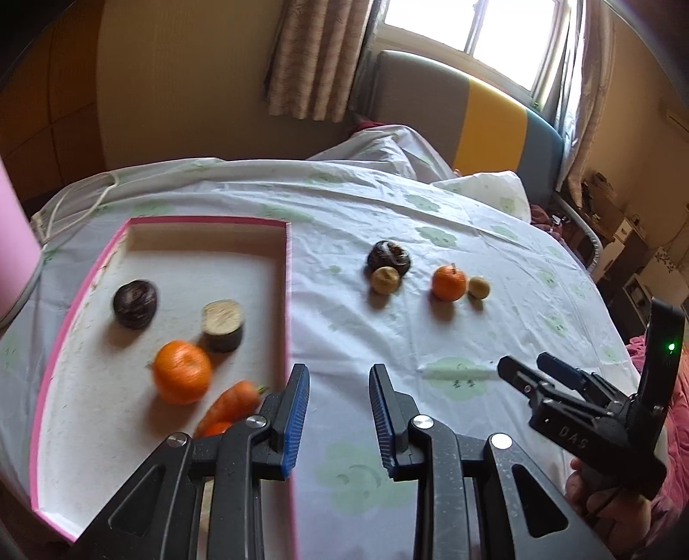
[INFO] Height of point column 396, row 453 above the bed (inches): 4.0
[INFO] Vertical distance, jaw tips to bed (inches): 2.3
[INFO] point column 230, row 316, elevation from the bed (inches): 1.1
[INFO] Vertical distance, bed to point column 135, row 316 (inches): 0.9
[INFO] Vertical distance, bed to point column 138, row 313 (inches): 0.9
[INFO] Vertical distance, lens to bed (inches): 7.1
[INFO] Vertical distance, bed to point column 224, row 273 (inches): 0.0
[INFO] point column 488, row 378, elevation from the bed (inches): 0.0
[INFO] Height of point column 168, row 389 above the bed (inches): 1.3
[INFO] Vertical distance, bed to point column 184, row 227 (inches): 0.9
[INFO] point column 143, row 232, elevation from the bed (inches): 0.7
